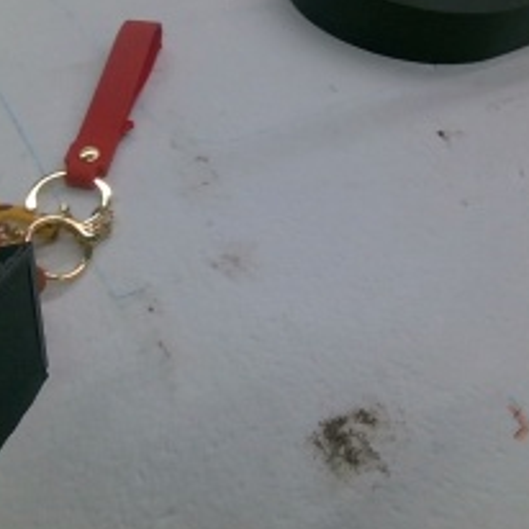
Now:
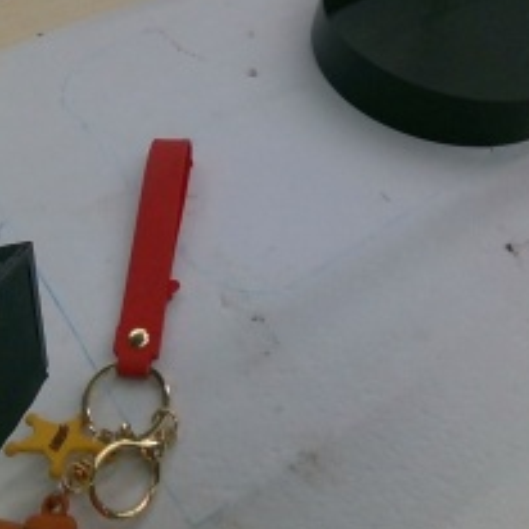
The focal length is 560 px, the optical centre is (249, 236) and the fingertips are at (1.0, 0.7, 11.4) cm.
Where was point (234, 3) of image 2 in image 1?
out of view
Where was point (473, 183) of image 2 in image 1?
[415, 87]
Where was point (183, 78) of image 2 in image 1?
out of view
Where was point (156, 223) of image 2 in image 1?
[119, 78]
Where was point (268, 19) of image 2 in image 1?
out of view
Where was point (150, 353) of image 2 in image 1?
[98, 166]
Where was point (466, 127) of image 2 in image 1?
[414, 40]
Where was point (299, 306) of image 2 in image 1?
[240, 155]
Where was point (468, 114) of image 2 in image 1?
[414, 25]
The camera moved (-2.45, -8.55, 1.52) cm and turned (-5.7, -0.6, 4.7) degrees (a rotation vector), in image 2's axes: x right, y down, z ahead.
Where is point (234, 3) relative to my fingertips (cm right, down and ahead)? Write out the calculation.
In image 1: out of view, so can't triangulate
Depth ~ 33.1 cm
Right of the camera = (x - centre x) * depth / focal length = (234 - 249) * 33.1 / 560 = -0.9 cm
Down from the camera = (y - centre y) * depth / focal length = (3 - 236) * 33.1 / 560 = -13.8 cm
From the fingertips = (right, down, depth) - fingertips = (-0.9, -13.8, 33.1) - (1.0, 0.7, 11.4) = (-1.9, -14.5, 21.7) cm
Between the fingers? no
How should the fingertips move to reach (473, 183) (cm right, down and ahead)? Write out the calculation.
In image 1: (415, 87)
Lens distortion: small
Corrected for the turn = (415, 87) rotated by (5.7, 0.6, -4.7) degrees = (412, 11)
Disparity in y = 11 - 183 = -172 px
Pixels from centre = 11 - 236 = -225 px
Depth = (focal length * move down - pixels from centre * move ahead) / disparity = (560 * (-8.55) - (-225) * 1.52) / (-172) = (-4788 - (-342)) / (-172) = -4446 / (-172) = 25.8 cm
Right of the camera = (x - centre x) * depth / focal length = (473 - 249) * 25.8 / 560 = 10.3 cm
Down from the camera = (y - centre y) * depth / focal length = (183 - 236) * 25.8 / 560 = -2.4 cm
From the fingertips = (right, down, depth) - fingertips = (10.3, -2.4, 25.8) - (1.0, 0.7, 11.4) = (9.3, -3.1, 14.4) cm
Between the fingers? no
